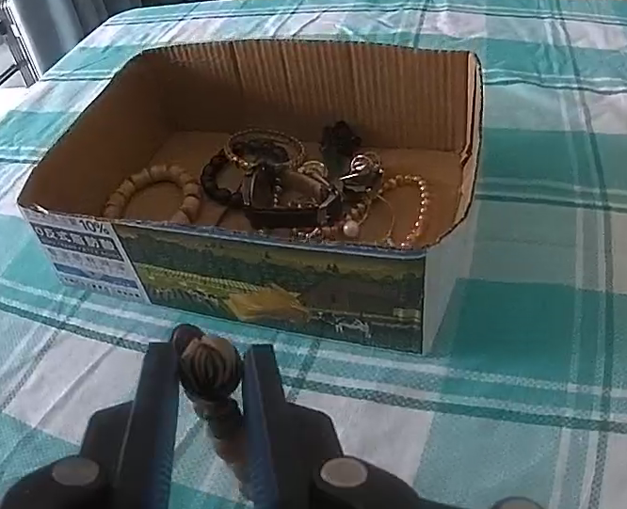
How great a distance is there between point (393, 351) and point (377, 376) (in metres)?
0.02

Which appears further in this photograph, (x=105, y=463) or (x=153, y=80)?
(x=153, y=80)

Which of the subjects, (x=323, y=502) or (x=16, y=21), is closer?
(x=323, y=502)

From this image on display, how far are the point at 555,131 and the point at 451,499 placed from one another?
328mm

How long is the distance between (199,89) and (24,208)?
198 mm

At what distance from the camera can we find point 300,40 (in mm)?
425

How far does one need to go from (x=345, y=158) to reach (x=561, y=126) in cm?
19.6

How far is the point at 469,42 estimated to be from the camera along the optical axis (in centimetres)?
58.9

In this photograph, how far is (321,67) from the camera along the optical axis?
17.15 inches

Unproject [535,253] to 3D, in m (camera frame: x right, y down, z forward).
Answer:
(0.151, 0.002, 0.374)

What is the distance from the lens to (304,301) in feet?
1.07

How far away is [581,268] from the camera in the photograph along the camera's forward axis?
359mm

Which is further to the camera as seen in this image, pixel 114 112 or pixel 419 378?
pixel 114 112

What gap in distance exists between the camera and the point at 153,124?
500 mm

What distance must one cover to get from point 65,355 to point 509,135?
1.270ft

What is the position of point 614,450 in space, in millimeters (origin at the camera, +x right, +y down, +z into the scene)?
(165, 106, 269)

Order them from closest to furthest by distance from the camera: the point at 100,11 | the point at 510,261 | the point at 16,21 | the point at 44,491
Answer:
the point at 44,491 < the point at 510,261 < the point at 16,21 < the point at 100,11

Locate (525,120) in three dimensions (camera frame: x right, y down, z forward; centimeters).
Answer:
(19.1, -11.3, 48.0)

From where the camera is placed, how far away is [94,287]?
394 mm

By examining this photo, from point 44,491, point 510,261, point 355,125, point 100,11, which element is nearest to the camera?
point 44,491

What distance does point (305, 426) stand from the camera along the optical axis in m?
0.10

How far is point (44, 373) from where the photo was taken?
35.0 centimetres

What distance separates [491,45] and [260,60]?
0.28 m
